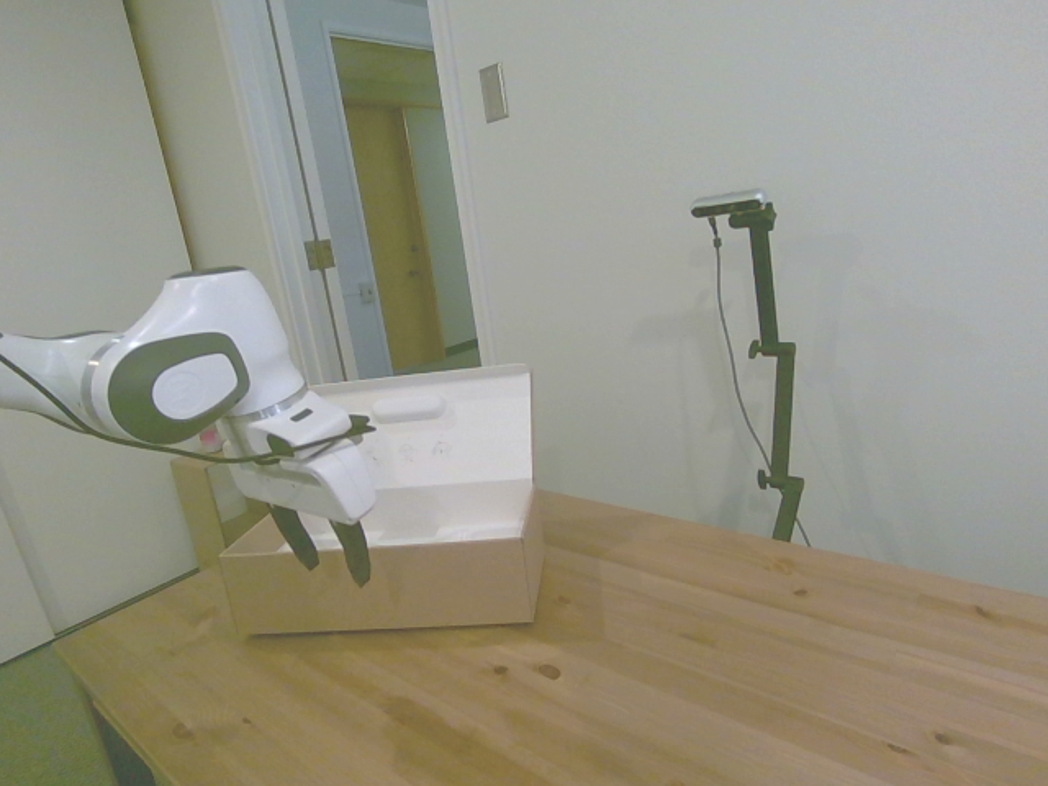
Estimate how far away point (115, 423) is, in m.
0.51
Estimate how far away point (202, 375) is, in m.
0.53
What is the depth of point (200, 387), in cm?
52.9
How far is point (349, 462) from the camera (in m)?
0.60
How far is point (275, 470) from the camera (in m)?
0.66
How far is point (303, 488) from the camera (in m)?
0.64
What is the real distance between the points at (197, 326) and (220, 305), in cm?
2.8
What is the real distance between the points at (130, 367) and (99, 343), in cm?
7.3
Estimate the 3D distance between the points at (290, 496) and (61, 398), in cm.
21.4
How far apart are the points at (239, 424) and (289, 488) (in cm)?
8.9
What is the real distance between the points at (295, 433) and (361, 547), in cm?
15.6
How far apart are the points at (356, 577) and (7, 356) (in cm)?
36.1
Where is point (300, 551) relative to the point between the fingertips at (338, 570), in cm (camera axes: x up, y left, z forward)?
2.0, 4.4, 0.7
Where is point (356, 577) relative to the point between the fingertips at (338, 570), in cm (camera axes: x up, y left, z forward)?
0.5, -3.1, -4.1
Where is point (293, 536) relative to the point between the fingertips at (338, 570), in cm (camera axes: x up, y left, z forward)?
3.8, 4.9, 0.0
